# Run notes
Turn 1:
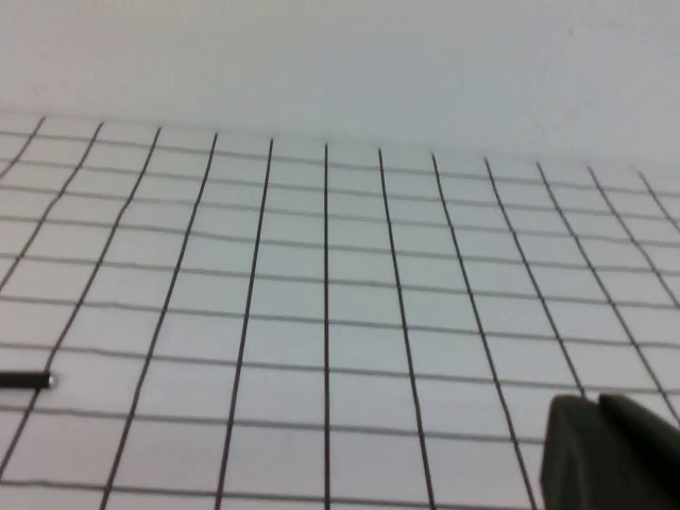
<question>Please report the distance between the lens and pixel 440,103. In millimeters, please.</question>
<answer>751 mm</answer>
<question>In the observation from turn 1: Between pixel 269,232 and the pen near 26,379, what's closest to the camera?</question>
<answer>the pen near 26,379</answer>
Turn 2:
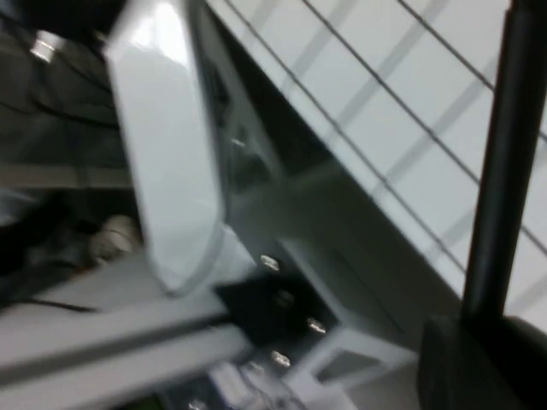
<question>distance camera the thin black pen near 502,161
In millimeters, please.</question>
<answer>86 mm</answer>
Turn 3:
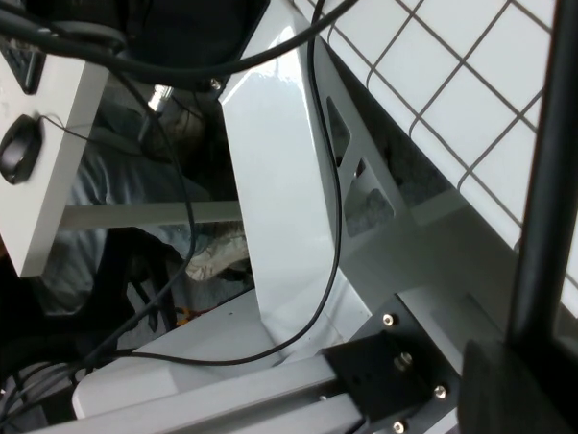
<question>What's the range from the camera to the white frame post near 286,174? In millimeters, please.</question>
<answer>452 mm</answer>
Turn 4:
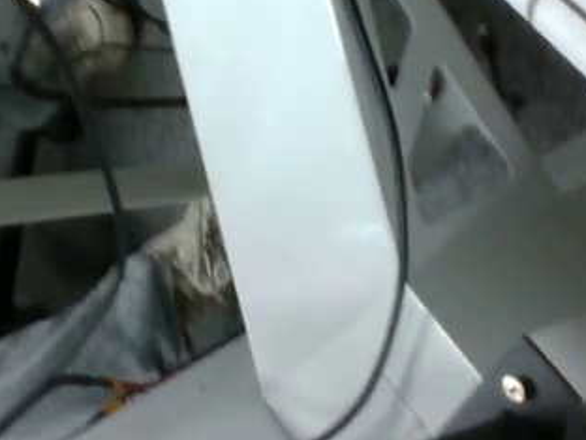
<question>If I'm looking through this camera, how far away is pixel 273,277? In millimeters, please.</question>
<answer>473 mm</answer>
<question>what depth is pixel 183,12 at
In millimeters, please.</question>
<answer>477 mm</answer>
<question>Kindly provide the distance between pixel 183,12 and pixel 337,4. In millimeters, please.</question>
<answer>95 mm</answer>
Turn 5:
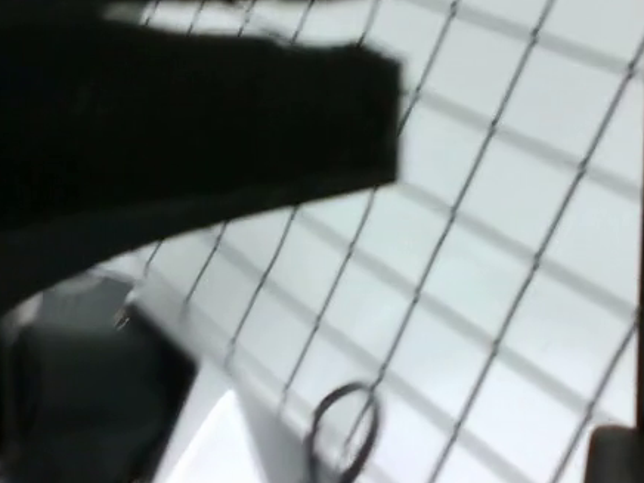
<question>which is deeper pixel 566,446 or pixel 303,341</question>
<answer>pixel 303,341</answer>
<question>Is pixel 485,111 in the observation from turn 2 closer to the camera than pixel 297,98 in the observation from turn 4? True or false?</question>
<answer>true</answer>
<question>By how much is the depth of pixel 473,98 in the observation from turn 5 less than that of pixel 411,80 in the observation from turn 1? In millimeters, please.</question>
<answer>362 mm</answer>
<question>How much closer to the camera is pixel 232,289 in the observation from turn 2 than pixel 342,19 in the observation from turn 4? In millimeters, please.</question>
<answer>84 mm</answer>
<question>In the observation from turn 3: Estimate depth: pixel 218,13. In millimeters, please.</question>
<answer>440 mm</answer>
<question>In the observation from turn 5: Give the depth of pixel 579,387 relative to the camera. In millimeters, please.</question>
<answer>327 mm</answer>
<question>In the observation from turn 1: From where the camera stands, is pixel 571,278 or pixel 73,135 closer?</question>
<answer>pixel 571,278</answer>
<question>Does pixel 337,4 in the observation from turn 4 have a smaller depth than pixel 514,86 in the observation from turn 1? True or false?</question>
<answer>true</answer>
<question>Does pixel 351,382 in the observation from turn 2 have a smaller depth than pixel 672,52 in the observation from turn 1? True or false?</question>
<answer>true</answer>
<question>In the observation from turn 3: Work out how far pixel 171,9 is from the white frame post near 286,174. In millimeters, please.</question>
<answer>144 mm</answer>
